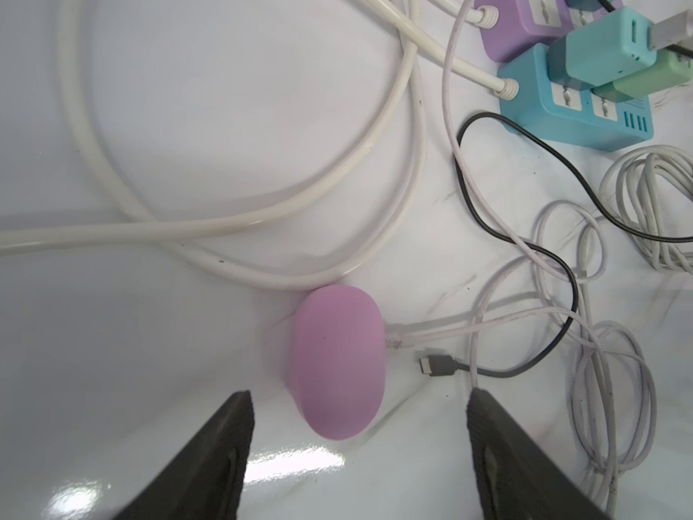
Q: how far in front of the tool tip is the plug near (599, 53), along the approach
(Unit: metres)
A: The forward distance from the fingertips along the approach axis to the plug near (599, 53) is 0.150 metres.
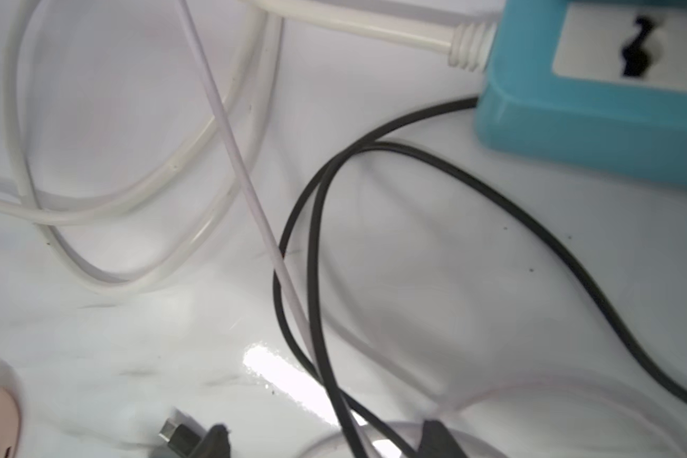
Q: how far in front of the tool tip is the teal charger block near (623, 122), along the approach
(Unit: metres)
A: The forward distance from the fingertips along the approach axis to the teal charger block near (623, 122) is 0.023 metres.
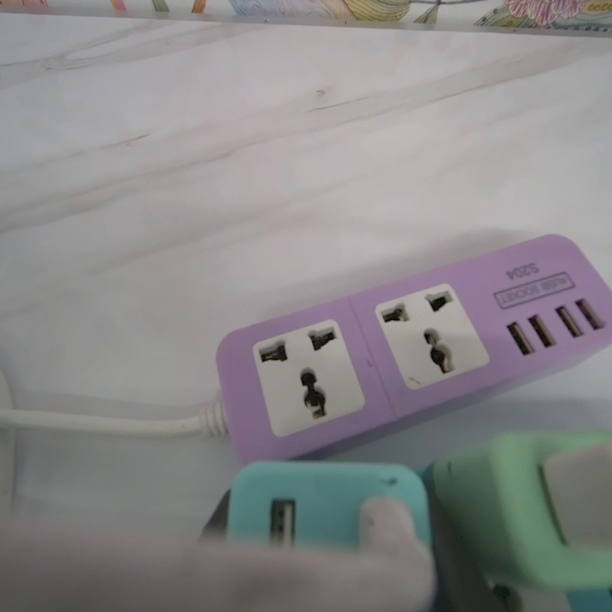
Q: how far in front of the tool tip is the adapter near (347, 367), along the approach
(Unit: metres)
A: The forward distance from the fingertips along the approach axis to the adapter near (347, 367) is 0.036 metres.
